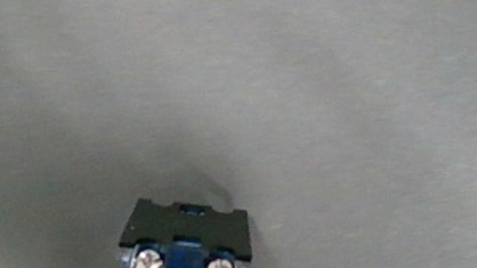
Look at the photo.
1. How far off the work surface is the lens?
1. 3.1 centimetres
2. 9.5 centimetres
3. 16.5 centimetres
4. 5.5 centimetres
3
